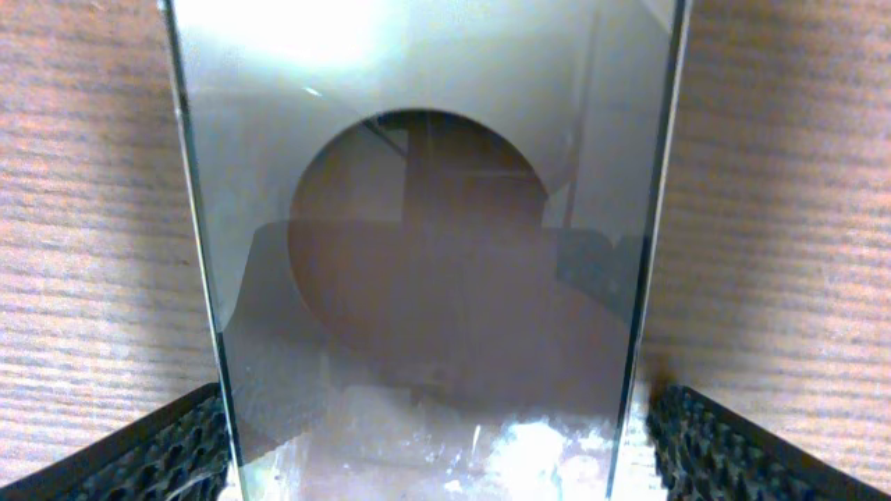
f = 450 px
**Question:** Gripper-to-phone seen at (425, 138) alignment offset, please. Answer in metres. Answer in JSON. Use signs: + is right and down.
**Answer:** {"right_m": -0.003, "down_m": -0.055}

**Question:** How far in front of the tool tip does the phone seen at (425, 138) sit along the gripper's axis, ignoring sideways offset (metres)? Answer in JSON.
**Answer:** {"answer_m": 0.009}

